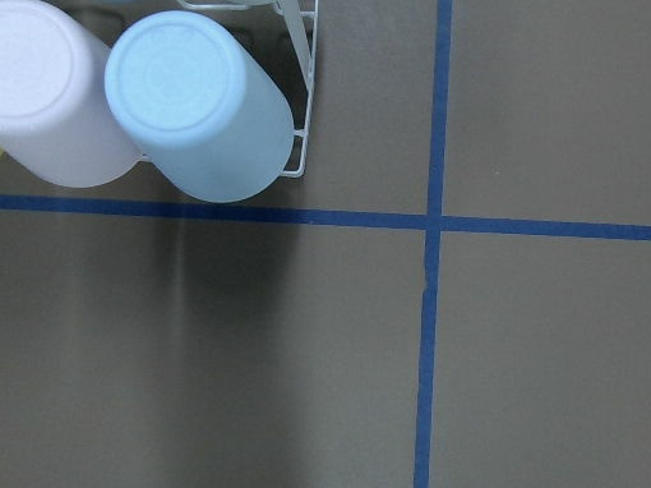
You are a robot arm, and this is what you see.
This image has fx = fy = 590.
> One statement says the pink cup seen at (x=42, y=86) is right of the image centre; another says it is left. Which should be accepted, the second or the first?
The second.
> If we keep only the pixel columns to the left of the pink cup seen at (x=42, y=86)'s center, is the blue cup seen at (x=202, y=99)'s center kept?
No.
